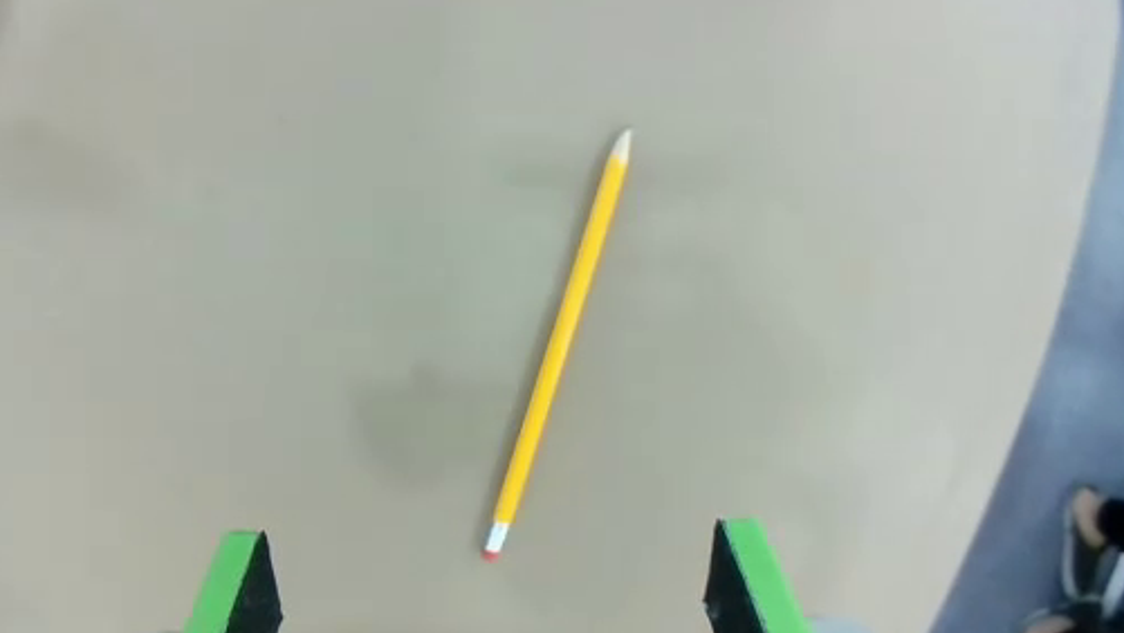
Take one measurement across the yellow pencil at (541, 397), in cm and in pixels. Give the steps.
Real size ≈ 18.0 cm
Opposite edges: (490, 557), (627, 131)
Apparent size = √((627 − 490)² + (557 − 131)²) = 447 px
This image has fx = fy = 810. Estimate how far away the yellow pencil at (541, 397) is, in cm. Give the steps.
Depth = focal length × real size ÷ apparent size = 810 × 18.0 ÷ 447 = 32.6 cm
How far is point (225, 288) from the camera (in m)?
0.305
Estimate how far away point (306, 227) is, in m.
0.306
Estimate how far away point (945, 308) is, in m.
0.343
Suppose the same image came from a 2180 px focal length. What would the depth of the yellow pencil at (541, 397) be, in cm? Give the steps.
Depth = focal length × real size ÷ apparent size = 2180 × 18.0 ÷ 447 = 87.8 cm
